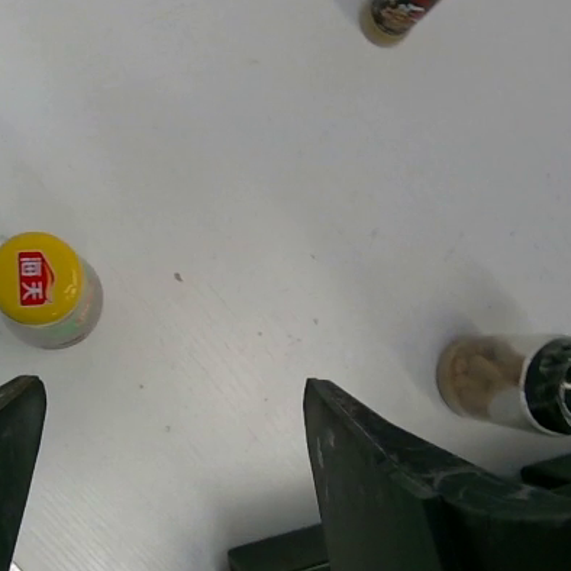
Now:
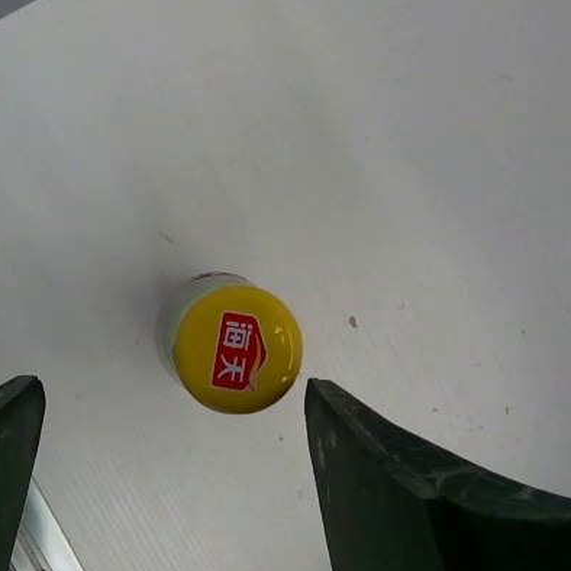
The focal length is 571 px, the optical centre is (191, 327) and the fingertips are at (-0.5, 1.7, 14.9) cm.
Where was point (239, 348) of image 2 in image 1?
[34, 275]
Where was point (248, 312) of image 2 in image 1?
[35, 249]
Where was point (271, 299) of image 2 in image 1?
[54, 240]
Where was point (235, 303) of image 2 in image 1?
[25, 245]
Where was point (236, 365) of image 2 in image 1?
[35, 288]
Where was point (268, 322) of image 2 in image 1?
[52, 254]
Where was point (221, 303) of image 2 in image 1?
[14, 247]
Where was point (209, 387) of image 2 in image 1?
[20, 308]
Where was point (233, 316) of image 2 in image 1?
[25, 254]
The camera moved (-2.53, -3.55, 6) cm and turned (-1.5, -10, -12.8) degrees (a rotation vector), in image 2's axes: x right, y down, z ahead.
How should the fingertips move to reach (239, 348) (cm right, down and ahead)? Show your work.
Match in image 1: (34, 275)
Lens distortion: small
Without the rotation = (34, 275) rotated by (1.5, 10, 12.8) degrees = (153, 240)
Parallax in y = 240 − 348 = -108 px
Pixels from centre = 240 − 327 = -87 px
Depth = (focal length × move down − pixels from centre × move ahead) / parallax = (571 × (-3.55) − (-87) × 6) / (-108) = (-2027.05 − (-522)) / (-108) = -1505.05 / (-108) = 13.9 cm
Right of the camera = (x − centre x) × depth / focal length = (239 − 191) × 13.9 / 571 = 1.2 cm
Down from the camera = (y − centre y) × depth / focal length = (348 − 327) × 13.9 / 571 = 0.5 cm
Offset = (right, down, depth) − fingertips = (1.2, 0.5, 13.9) − (-0.5, 1.7, 14.9) = (1.7, -1.2, -1.0) cm
Would the fingertips close on that exact spot? maybe
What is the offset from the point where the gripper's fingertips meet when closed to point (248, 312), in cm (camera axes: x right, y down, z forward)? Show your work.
Match in image 1: (35, 249)
Lens distortion: small
Without the rotation = (35, 249) rotated by (1.5, 10, 12.8) degrees = (159, 215)
Parallax in y = 215 − 312 = -97 px
Pixels from centre = 215 − 327 = -112 px
Depth = (focal length × move down − pixels from centre × move ahead) / parallax = (571 × (-3.55) − (-112) × 6) / (-97) = (-2027.05 − (-672)) / (-97) = -1355.05 / (-97) = 14.0 cm
Right of the camera = (x − centre x) × depth / focal length = (248 − 191) × 14.0 / 571 = 1.4 cm
Down from the camera = (y − centre y) × depth / focal length = (312 − 327) × 14.0 / 571 = -0.4 cm
Offset = (right, down, depth) − fingertips = (1.4, -0.4, 14.0) − (-0.5, 1.7, 14.9) = (1.9, -2.1, -0.9) cm
Would the fingertips close on that exact spot? no
